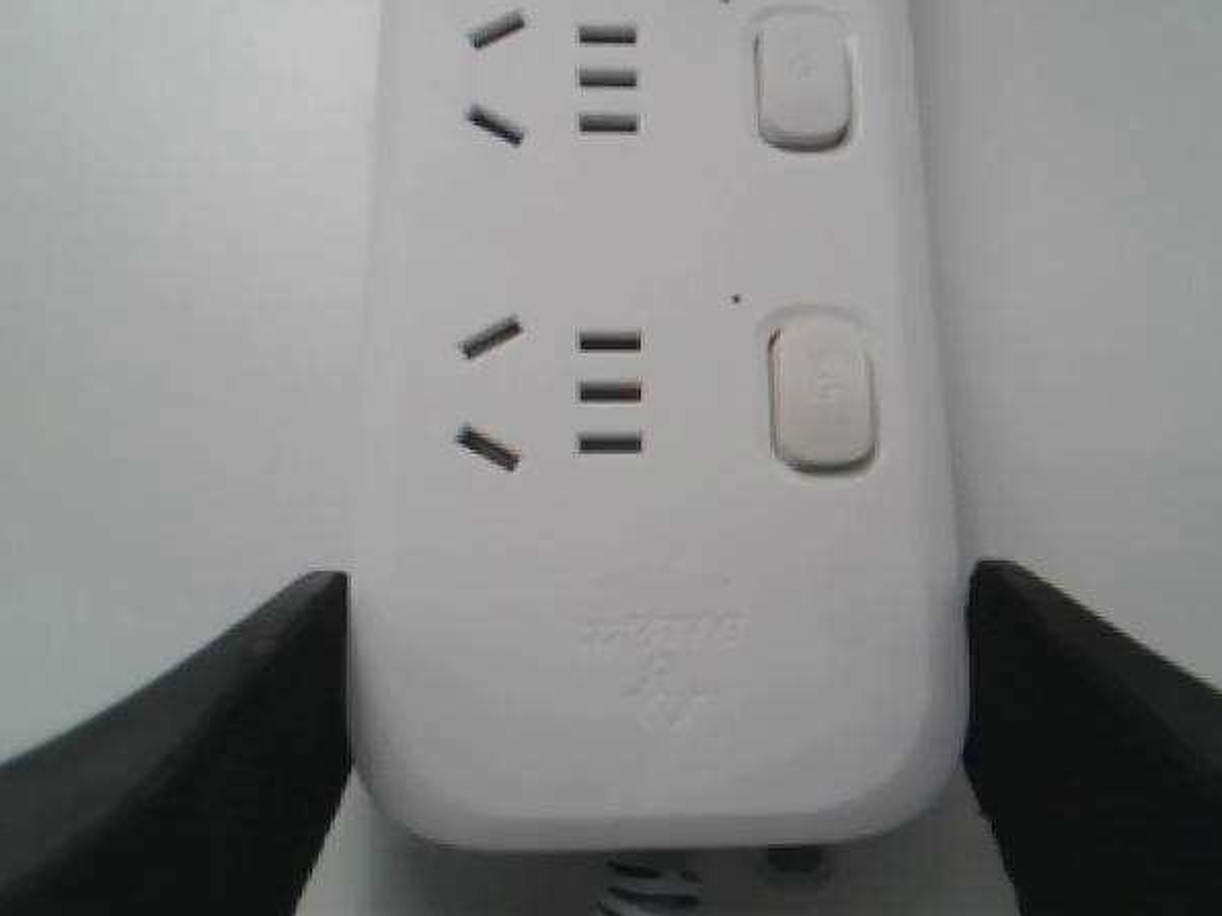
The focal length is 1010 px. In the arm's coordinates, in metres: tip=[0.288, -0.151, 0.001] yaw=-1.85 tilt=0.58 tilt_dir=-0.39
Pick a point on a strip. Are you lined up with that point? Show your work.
Strip: at (654, 580)
Going straight down, the gripper lands at: (663, 682)
Error right in the image ≈ -0.002 m
Error up in the image ≈ 0.011 m
Image right, in the arm's axes = (cos(yaw), sin(yaw)) = (cos(-1.85), sin(-1.85)) = (-0.276, -0.961)
Image up, in the arm's axes = (-sin(yaw), cos(yaw)) = (0.961, -0.276)
Move = error right · image right + error up · image up = -0.002 · (-0.276, -0.961) + 0.011 · (0.961, -0.276) = (0.011, -0.001) m
Target = tip + move = (0.288, -0.151) + (0.011, -0.001) = (0.299, -0.152) m
Distance to move = √(0.011² + (-0.001)²) = 0.011 m
Lined up (within 0.02 m)? 0.011 < 0.02, so yes
